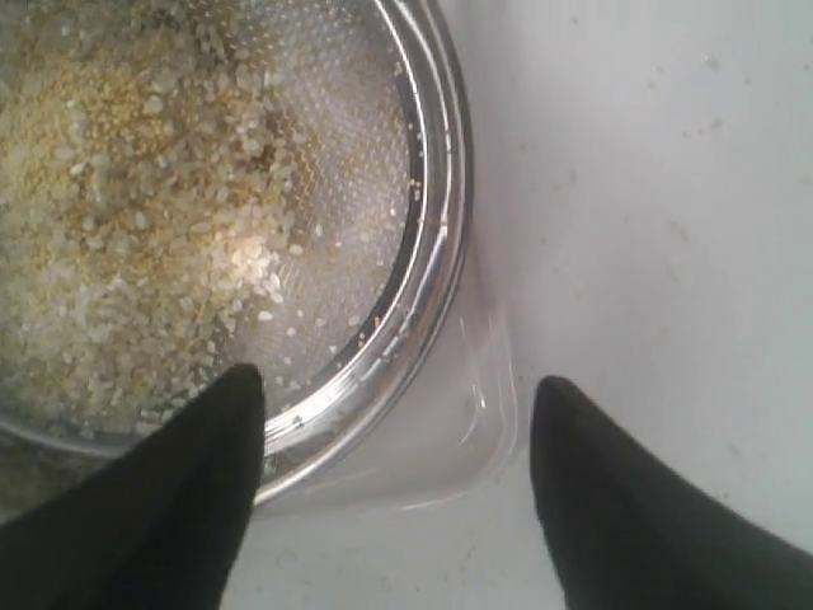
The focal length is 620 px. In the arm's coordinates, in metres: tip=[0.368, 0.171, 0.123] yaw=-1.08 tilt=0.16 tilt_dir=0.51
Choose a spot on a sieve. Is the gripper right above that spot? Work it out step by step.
Sieve: at (365, 73)
Where the gripper would land: (399, 310)
Gap right in the image ≈ -0.013 m
Gap up in the image ≈ 0.080 m
Image right, in the arm's axes = (cos(yaw), sin(yaw)) = (cos(-1.08), sin(-1.08)) = (0.471, -0.882)
Image up, in the arm's axes = (-sin(yaw), cos(yaw)) = (0.882, 0.471)
Move = gap right · image right + gap up · image up = -0.013 · (0.471, -0.882) + 0.080 · (0.882, 0.471) = (0.064, 0.049) m
Goal = tip + move = (0.368, 0.171) + (0.064, 0.049) = (0.432, 0.220) m
Distance to move = √(0.064² + 0.049²) = 0.081 m
Lined up (within 0.02 m)? 0.081 ≥ 0.02, so no
